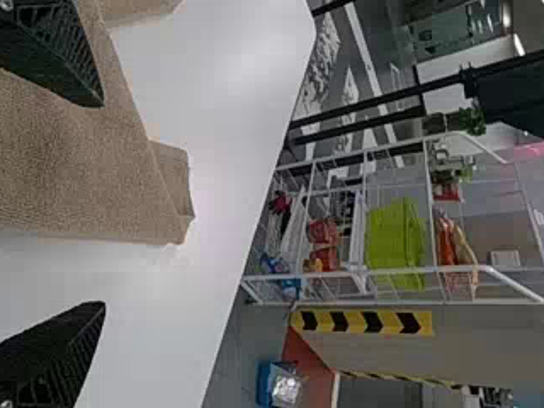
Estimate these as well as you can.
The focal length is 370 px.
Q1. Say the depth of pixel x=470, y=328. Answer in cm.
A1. 186.9 cm

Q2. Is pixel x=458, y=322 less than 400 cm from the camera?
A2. yep

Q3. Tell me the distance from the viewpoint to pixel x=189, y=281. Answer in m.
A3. 0.385 m

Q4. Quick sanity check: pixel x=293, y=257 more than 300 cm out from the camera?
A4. nope

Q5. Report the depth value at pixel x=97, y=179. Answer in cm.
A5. 28.0 cm

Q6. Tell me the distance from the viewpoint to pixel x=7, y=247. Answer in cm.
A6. 23.5 cm

